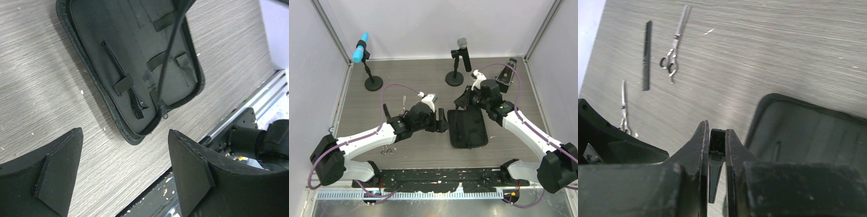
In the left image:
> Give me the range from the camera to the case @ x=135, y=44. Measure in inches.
The case @ x=135, y=44 sits about 11.8 in away.
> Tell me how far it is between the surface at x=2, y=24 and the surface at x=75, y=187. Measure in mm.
~219 mm
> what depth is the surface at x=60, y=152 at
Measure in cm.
Somewhere near 9.7 cm.
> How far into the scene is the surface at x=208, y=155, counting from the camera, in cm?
Around 9.2 cm.
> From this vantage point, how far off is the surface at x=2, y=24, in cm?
20.3 cm or so.
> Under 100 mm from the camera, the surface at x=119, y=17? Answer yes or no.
No
